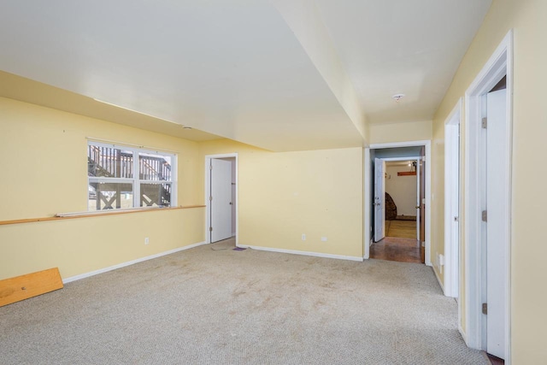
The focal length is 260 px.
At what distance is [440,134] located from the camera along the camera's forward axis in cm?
339

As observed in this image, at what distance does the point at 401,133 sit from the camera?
14.7 ft

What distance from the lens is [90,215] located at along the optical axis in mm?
3768

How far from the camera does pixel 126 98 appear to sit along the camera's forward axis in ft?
7.14

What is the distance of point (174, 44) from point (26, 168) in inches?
129

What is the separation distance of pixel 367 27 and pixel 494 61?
80cm

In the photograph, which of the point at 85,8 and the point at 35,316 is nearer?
the point at 85,8

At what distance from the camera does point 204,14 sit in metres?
1.12

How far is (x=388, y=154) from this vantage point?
21.3 feet

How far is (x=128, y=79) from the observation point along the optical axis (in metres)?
1.78

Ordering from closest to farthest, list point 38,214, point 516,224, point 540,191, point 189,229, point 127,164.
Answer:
point 540,191 < point 516,224 < point 38,214 < point 127,164 < point 189,229

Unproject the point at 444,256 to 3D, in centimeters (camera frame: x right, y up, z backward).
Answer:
(202, -88, -304)

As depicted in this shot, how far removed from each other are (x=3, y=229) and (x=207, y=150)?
11.8 ft

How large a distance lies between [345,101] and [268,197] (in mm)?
3095

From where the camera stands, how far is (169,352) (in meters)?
2.01

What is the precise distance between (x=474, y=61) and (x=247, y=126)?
2.19 m

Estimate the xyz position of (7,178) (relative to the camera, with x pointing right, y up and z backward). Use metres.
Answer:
(-3.22, 0.05, -3.11)

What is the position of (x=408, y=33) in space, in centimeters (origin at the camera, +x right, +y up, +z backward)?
(100, 109, -189)

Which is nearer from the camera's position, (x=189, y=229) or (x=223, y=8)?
(x=223, y=8)

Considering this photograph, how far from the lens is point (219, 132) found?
11.4ft

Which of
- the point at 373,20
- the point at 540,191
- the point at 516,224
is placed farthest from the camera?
the point at 373,20

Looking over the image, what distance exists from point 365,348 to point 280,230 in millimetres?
3155
